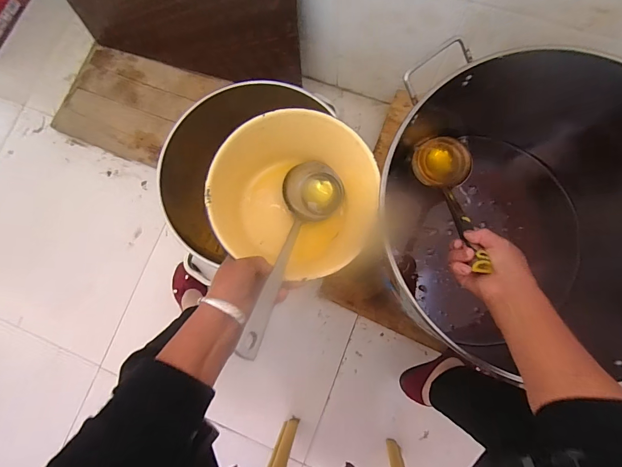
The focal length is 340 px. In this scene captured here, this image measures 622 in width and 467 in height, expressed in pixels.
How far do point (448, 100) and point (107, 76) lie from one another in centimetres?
98.2

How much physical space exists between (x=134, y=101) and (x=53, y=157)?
307 mm

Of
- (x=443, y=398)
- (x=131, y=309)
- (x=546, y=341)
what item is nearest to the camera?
(x=546, y=341)

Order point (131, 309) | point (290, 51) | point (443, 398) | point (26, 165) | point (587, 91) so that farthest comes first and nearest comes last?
point (26, 165)
point (131, 309)
point (290, 51)
point (443, 398)
point (587, 91)

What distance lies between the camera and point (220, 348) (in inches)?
13.17

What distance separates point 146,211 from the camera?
1001 millimetres

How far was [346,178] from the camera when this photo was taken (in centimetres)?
51.2

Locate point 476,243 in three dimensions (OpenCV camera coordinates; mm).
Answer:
(206, 12, 429)

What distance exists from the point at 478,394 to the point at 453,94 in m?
0.580

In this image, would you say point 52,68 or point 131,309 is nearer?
point 131,309

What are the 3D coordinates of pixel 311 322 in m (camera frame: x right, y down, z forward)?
(0.001, 0.236, 0.908)

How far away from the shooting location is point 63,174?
3.460 ft

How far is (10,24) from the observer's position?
1123 millimetres

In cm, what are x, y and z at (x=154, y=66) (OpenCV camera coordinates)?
(-47.6, -50.7, 104.6)

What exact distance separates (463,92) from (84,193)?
1071 mm

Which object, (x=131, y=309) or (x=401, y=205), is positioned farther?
(x=131, y=309)

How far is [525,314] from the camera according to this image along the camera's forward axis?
1.148 feet

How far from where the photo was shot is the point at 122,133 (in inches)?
39.45

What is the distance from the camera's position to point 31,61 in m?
1.141

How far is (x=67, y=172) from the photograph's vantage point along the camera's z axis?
1.054 meters

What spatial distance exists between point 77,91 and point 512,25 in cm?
114.9

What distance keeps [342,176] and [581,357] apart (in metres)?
0.346
